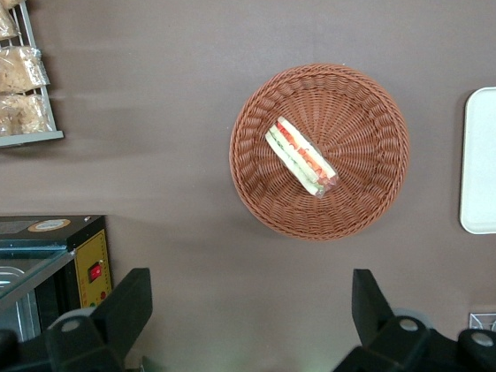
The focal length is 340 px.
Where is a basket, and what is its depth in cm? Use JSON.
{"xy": [349, 116], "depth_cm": 58.8}
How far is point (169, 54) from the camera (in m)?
0.586
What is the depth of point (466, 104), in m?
0.592
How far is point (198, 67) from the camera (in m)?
0.589
